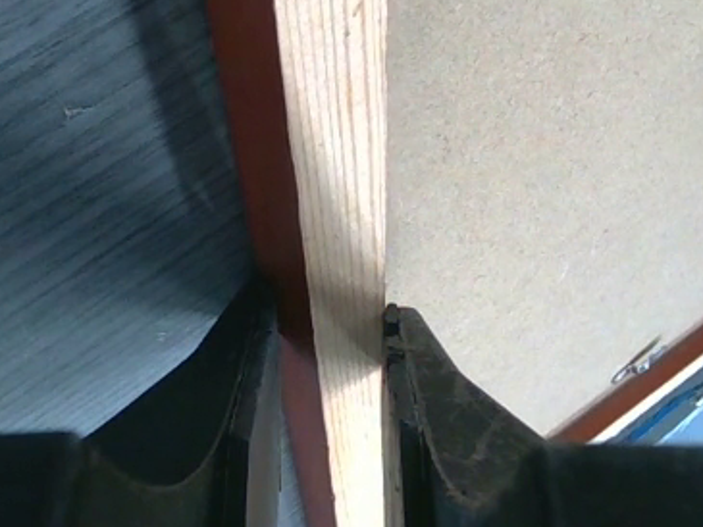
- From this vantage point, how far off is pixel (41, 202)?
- Roughly 0.107 m.
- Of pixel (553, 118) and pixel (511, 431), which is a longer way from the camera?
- pixel (553, 118)
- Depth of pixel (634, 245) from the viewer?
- It's roughly 0.225 m from the lens.
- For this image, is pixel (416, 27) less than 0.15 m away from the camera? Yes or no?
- yes
